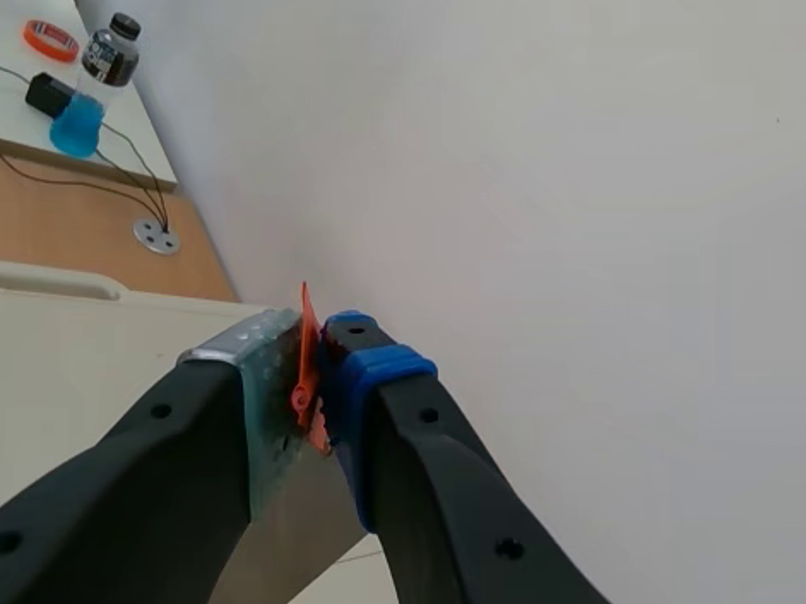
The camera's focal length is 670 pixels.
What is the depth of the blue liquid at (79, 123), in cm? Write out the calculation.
Actual size ≈ 9.1 cm
Edges: (65, 153), (92, 99)
Size in pixels = √((92 − 65)² + (153 − 99)²) = 60 px
Distance = focal length × actual size / size in pixels = 670 × 9.1 / 60 = 101.6 cm
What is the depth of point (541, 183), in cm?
69.6
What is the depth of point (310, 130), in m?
0.948
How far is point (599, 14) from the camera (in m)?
0.663
